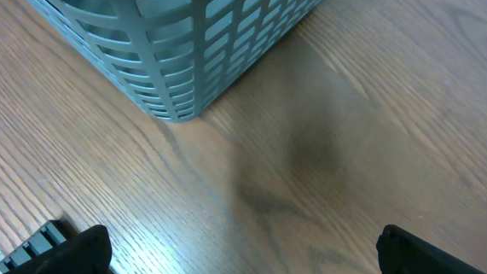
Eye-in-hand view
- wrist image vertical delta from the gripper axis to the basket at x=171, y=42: 5.5 centimeters up
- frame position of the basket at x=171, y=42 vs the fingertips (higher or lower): higher
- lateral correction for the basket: left
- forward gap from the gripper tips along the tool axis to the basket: 9.8 centimeters
